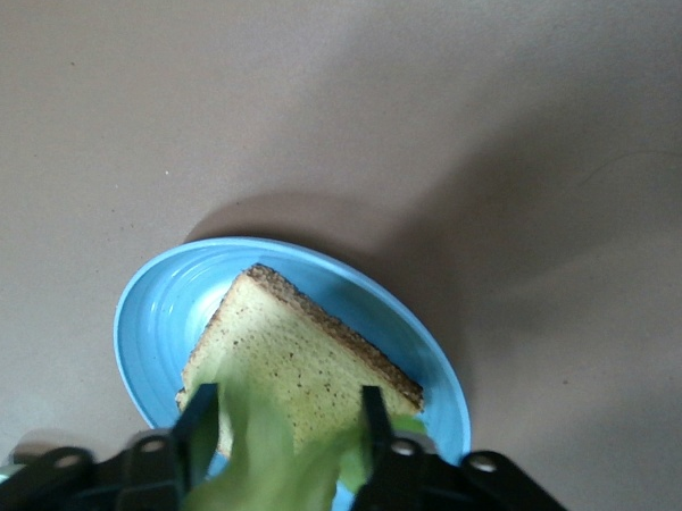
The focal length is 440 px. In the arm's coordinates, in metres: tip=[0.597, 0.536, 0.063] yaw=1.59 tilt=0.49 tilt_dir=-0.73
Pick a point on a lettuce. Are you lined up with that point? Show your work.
Lettuce: at (262, 463)
Going straight down, the gripper lands at: (292, 409)
Gap right in the image: about -0.003 m
Gap up in the image: about -0.008 m
Image right, in the arm's axes = (cos(yaw), sin(yaw)) = (cos(1.59), sin(1.59)) = (-0.019, 1.000)
Image up, in the arm's axes = (-sin(yaw), cos(yaw)) = (-1.000, -0.019)
Move = gap right * image right + gap up * image up = -0.003 * (-0.019, 1.000) + (-0.008) * (-1.000, -0.019) = (0.008, -0.003) m
Goal = tip + move = (0.597, 0.536) + (0.008, -0.003) = (0.605, 0.533) m
Distance to move = sqrt(0.008^2 + (-0.003)^2) = 0.009 m
Lined up (within 0.02 m)? 0.009 < 0.02, so yes
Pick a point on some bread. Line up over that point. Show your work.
Bread: at (296, 355)
Going straight down, the gripper lands at: (292, 409)
Gap right in the image: about -0.016 m
Gap up in the image: about -0.015 m (measured in the arm's xy plane; from this camera angle, the point appears above the landing spot)
Image right, in the arm's axes = (cos(yaw), sin(yaw)) = (cos(1.59), sin(1.59)) = (-0.019, 1.000)
Image up, in the arm's axes = (-sin(yaw), cos(yaw)) = (-1.000, -0.019)
Move = gap right * image right + gap up * image up = -0.016 * (-0.019, 1.000) + (-0.015) * (-1.000, -0.019) = (0.015, -0.016) m
Goal = tip + move = (0.597, 0.536) + (0.015, -0.016) = (0.612, 0.520) m
Distance to move = sqrt(0.015^2 + (-0.016)^2) = 0.022 m
Already lined up (within 0.02 m)? 0.022 >= 0.02, so no
